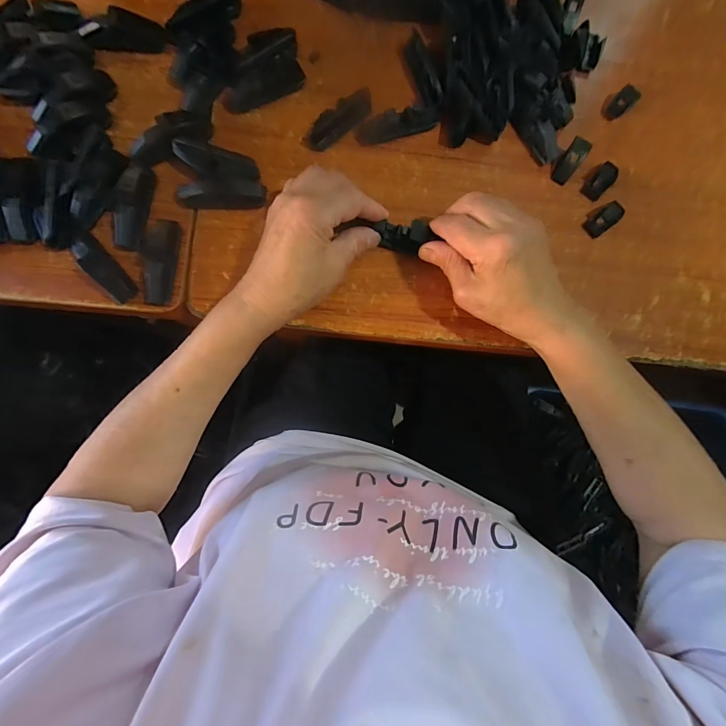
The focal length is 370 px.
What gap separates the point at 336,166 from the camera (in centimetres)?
34.4

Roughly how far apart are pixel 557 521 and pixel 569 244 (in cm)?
54.6

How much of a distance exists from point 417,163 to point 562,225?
15.4 centimetres

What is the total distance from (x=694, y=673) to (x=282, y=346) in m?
0.543

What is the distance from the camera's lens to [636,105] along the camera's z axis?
381 mm

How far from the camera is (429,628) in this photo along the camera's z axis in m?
0.195

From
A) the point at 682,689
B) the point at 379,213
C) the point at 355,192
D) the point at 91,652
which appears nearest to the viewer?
the point at 91,652

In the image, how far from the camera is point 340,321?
13.19 inches

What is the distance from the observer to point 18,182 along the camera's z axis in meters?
0.308

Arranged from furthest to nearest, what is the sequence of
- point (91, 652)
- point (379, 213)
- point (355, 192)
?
1. point (379, 213)
2. point (355, 192)
3. point (91, 652)

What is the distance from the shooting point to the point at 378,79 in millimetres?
362

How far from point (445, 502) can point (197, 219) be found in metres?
0.319

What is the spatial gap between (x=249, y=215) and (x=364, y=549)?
0.914ft

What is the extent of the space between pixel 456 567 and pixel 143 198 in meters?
0.378

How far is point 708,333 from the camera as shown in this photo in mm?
359

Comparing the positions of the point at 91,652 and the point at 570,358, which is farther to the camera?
the point at 570,358

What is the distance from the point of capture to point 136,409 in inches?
10.86

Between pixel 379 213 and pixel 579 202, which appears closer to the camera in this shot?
pixel 379 213

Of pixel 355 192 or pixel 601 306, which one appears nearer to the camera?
pixel 355 192

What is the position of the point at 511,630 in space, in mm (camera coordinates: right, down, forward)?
(81, 146, 205)

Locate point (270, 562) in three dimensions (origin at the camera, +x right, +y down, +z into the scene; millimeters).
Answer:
(-55, 118, 221)

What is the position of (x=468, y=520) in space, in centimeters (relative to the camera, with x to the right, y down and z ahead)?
(7.7, 11.4, 27.2)

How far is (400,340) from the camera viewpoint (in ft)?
1.105
